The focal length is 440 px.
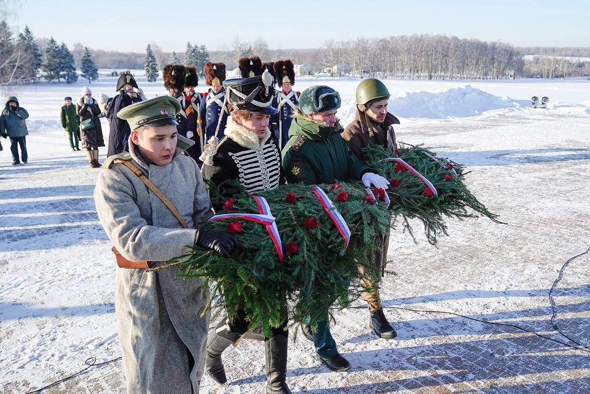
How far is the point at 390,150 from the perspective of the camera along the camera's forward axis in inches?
154

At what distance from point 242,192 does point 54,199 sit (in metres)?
6.53

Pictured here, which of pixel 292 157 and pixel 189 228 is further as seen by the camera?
pixel 292 157

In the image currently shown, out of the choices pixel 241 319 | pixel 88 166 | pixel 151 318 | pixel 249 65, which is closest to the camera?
pixel 151 318

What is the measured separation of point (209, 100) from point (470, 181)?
5.25 m

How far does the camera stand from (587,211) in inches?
268

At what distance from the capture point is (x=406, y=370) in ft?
10.9

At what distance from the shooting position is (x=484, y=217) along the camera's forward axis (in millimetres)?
6883

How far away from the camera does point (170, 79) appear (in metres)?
7.26

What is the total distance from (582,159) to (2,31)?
2900cm

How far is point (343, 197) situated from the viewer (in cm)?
281

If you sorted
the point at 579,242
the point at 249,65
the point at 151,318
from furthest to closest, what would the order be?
1. the point at 249,65
2. the point at 579,242
3. the point at 151,318

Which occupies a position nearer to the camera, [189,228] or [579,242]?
[189,228]

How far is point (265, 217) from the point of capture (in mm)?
2428

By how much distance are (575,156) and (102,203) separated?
11811mm

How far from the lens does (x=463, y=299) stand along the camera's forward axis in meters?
4.33

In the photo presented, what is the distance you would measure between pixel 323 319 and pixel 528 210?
5.81 m

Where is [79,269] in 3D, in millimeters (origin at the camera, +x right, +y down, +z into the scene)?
(-2476, 836, 5016)

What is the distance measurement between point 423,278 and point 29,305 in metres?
4.04

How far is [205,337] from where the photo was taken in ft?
8.20

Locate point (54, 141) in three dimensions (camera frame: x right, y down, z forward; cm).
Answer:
(-882, -202, 1603)

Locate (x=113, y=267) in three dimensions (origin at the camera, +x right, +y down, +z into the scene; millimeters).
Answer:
(-2125, 819, 5105)

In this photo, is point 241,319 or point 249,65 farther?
point 249,65
